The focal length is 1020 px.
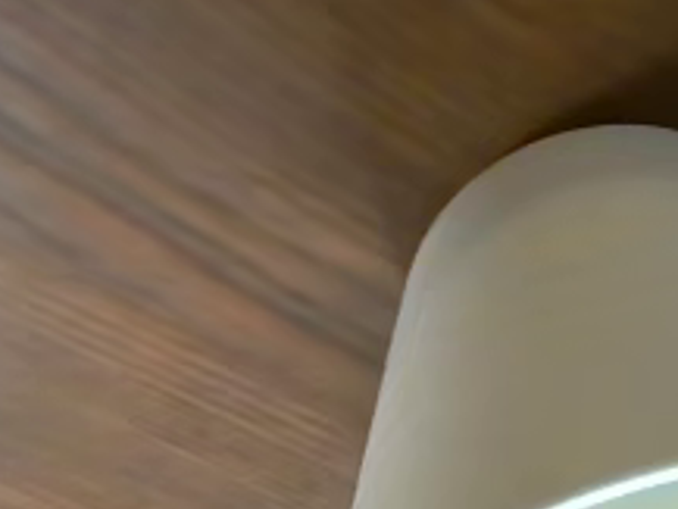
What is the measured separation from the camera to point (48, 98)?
0.148 meters

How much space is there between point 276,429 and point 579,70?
0.078 metres

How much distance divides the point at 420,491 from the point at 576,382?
1.6 centimetres

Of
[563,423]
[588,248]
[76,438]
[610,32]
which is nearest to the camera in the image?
[563,423]

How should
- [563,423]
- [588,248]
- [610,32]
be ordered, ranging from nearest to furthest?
[563,423] < [588,248] < [610,32]

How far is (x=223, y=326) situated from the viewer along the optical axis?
164 mm

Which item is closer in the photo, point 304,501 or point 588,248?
point 588,248

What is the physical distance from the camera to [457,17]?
0.137m

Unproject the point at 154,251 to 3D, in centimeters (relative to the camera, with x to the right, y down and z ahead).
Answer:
(-2.9, 0.0, 15.9)

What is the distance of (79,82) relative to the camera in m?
0.147

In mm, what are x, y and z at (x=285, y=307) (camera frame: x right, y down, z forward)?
(-9, 9, 162)

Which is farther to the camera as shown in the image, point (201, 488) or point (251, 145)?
point (201, 488)

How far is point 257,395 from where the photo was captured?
0.560 ft

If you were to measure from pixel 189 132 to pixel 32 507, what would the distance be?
0.278 ft

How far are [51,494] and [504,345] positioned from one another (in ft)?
0.389

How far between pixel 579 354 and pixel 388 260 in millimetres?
69

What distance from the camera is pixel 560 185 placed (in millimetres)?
127

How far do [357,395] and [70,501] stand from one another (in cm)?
6.1

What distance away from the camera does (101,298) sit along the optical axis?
164 mm

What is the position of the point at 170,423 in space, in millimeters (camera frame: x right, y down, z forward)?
(-29, 30, 175)

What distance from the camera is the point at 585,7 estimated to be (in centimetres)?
13.5

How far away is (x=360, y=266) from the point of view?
15.7cm
